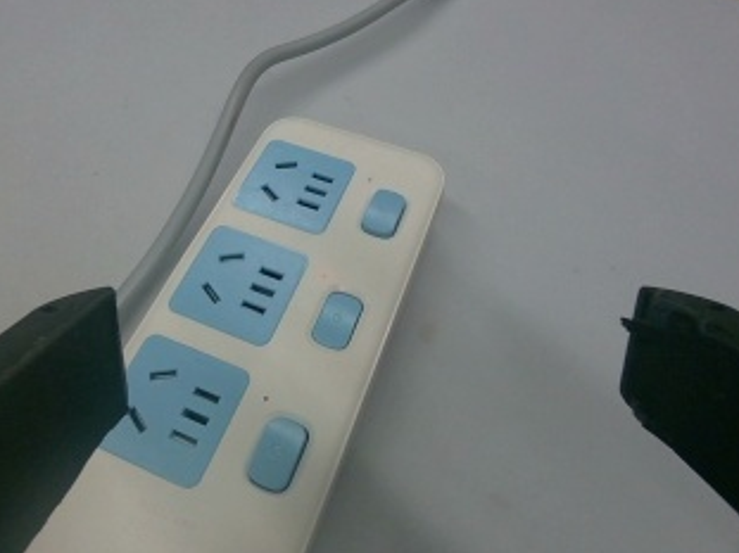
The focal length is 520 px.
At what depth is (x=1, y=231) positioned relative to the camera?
19.5 cm

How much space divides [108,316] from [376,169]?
0.122 metres

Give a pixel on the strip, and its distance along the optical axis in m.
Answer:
[300,309], 0.155 m

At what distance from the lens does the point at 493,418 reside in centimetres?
17.3

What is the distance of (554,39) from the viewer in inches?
10.76

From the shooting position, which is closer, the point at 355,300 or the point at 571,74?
the point at 355,300

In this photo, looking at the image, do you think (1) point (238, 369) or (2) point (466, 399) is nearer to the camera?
(1) point (238, 369)

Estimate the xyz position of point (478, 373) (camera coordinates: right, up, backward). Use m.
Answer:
(0.037, -0.033, -0.181)

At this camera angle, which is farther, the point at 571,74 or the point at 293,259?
the point at 571,74

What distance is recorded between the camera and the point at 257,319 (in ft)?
0.500

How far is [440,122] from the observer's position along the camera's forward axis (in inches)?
9.42

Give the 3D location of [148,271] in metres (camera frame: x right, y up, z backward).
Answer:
(-0.081, 0.002, -0.183)

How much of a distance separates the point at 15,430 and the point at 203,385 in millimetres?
81

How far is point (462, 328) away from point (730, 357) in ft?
0.379

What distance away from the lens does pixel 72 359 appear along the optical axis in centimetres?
7.2

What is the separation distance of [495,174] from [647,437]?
115mm

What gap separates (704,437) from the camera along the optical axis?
0.080m

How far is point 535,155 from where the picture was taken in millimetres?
232
